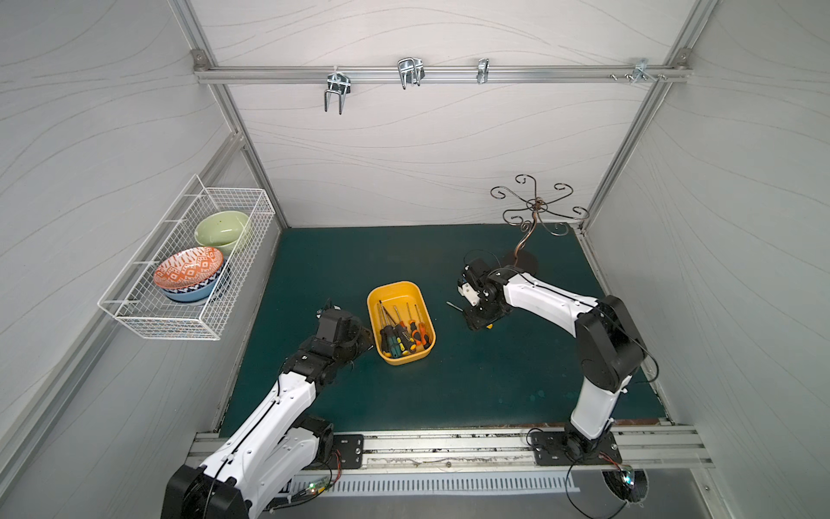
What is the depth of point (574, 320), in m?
0.501
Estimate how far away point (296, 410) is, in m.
0.526
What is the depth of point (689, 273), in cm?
79.4
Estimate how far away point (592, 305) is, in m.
0.517
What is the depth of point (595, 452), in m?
0.693
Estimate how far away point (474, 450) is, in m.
0.767
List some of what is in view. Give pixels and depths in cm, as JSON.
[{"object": "orange black grip screwdriver", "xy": [424, 339], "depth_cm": 90.6}, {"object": "green handle screwdriver", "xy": [390, 334], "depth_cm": 90.9}, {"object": "black yellow handle screwdriver", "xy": [385, 331], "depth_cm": 92.0}, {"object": "black yellow dotted screwdriver", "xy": [406, 337], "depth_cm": 89.0}, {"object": "brown metal jewelry stand", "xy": [522, 219], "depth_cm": 78.8}, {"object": "aluminium cross rail", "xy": [203, 73], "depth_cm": 77.8}]
